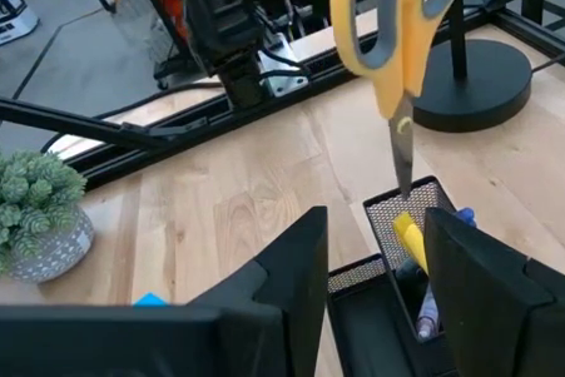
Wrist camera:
**Question:** how do i move the hand so it points straight at the yellow-handled scissors, left/right and up/down
A. 0.014 m to the right / 0.030 m up
B. 0.014 m to the right / 0.030 m down
**Answer:** A

**Question:** How far must I push the gripper forward so the fingertips line up with the yellow-handled scissors?
A. 0.145 m
B. 0.085 m
**Answer:** B

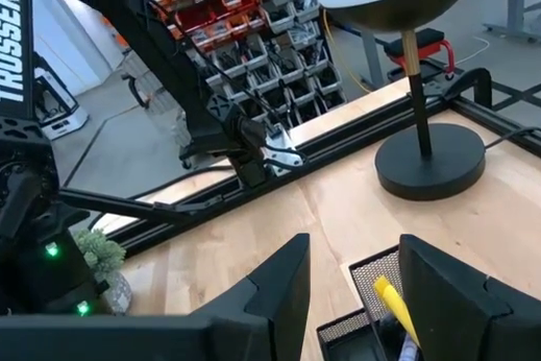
**Question:** how do i move the hand so it points straight at the yellow pen, left/right and up/down
A. 0.036 m to the left / 0.095 m up
B. 0.036 m to the right / 0.095 m up
C. 0.036 m to the left / 0.095 m down
D. 0.036 m to the right / 0.095 m down
**Answer:** D

**Question:** How far must I push the gripper forward so the fingertips line up with the yellow pen?
A. 0.100 m
B. 0.210 m
**Answer:** A

